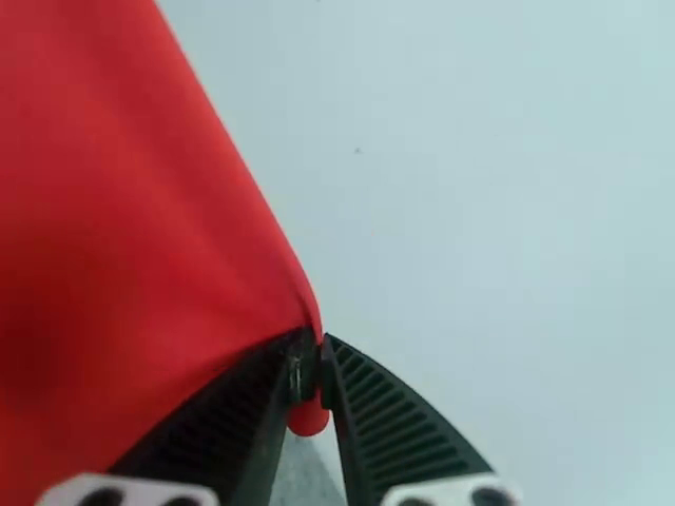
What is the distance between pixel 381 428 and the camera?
0.304 feet

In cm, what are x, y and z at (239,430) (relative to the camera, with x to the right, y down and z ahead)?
(-2.0, 3.4, 9.0)

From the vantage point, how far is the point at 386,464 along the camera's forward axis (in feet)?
0.28

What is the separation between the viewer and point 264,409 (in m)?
0.10

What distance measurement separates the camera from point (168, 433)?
8.6cm

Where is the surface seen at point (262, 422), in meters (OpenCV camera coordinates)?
(-0.017, 0.033, 0.094)

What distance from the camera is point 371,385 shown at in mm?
106

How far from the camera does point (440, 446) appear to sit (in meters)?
0.09

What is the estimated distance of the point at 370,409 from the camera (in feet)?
0.32

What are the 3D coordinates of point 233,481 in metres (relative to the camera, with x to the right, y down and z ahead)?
(-0.018, 0.037, 0.077)

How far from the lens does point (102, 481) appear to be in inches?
2.80

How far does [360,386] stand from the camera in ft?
0.35
